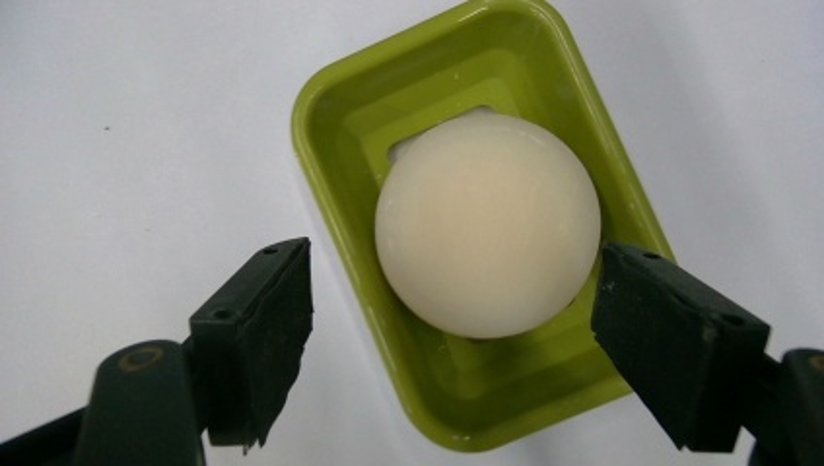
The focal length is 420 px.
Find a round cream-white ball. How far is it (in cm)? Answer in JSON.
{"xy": [488, 226], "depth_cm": 11.6}
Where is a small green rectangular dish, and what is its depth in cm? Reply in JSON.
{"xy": [341, 136], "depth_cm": 14.8}
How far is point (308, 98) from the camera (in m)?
0.130
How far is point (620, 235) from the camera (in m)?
0.134
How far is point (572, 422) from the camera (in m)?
0.159
